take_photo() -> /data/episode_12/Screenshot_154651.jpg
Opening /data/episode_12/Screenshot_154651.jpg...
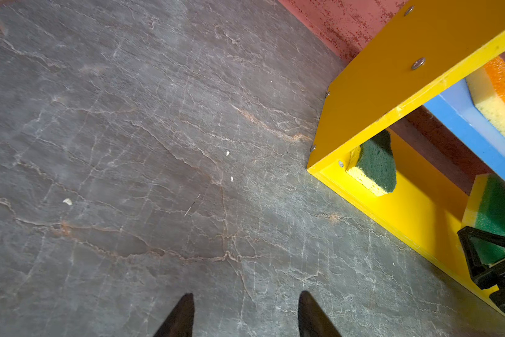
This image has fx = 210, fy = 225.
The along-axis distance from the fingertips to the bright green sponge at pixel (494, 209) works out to 18.5 centimetres.
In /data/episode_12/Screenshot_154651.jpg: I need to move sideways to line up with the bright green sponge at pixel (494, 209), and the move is 35.7 centimetres to the right.
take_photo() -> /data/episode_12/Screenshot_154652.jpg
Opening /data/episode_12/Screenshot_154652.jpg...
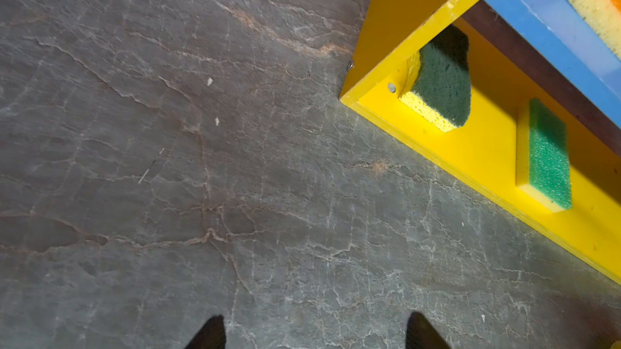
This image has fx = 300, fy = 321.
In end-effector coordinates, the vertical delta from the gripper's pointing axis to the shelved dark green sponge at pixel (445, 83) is 1.7 centimetres up.
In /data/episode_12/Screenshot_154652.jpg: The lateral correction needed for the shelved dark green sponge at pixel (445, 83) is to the right.
